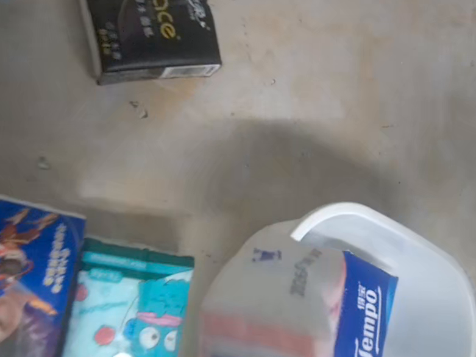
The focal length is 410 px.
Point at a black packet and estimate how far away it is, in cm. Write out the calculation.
Position in the image: (145, 8)
Edges: (85, 23), (212, 13)
Size in the image = sqrt((212 - 85)^2 + (23 - 13)^2) = 127 px
Physical size: about 6.2 cm
Depth = focal length * physical size / size in the image = 410 * 6.2 / 127 = 20.0 cm
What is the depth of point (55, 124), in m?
0.195
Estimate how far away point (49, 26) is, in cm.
19.3
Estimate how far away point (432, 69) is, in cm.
34.0
